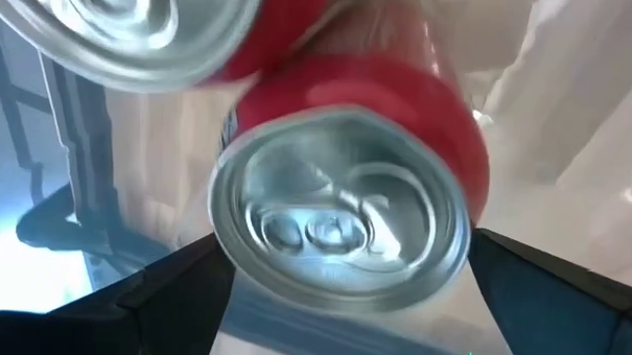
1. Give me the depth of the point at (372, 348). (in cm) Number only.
29.6
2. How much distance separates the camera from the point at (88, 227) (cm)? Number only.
27.9
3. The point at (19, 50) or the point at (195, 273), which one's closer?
point at (195, 273)
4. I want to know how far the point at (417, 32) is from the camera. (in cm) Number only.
15.6
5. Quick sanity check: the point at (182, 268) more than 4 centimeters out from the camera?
yes
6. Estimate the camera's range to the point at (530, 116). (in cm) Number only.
16.7
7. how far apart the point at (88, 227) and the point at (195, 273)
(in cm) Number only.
25.7
